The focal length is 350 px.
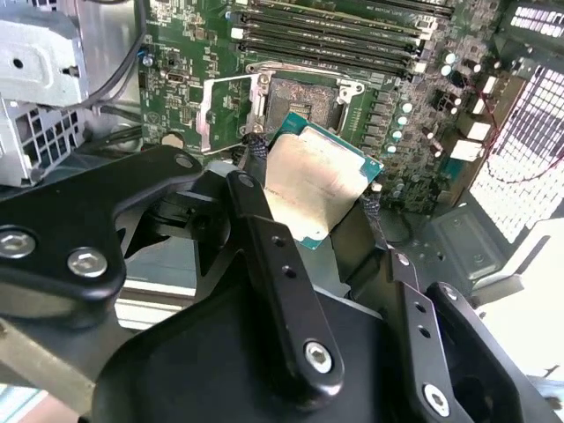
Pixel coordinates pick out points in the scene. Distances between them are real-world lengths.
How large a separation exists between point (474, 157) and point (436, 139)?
0.126 ft

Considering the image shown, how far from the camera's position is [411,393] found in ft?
0.216

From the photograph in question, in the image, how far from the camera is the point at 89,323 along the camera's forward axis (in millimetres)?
61

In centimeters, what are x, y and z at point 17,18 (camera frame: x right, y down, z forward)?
(-16.0, -11.6, 21.0)

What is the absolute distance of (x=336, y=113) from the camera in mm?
314

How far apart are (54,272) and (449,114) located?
33.3 centimetres

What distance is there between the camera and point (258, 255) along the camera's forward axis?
79mm

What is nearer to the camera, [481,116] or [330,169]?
[330,169]

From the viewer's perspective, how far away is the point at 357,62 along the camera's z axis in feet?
0.948

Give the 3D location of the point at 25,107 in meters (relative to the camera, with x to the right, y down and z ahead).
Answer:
(-0.189, -0.076, 0.256)

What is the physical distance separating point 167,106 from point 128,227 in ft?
0.849

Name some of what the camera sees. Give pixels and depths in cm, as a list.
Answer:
- cpu cover (225, 110): 31.7 cm

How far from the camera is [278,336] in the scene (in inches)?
2.48

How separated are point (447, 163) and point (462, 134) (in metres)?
0.040

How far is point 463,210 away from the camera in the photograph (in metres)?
0.311

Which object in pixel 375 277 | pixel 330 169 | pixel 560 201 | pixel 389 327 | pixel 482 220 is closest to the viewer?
pixel 389 327

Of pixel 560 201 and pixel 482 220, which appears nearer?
pixel 560 201

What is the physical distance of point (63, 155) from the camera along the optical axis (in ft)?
1.032
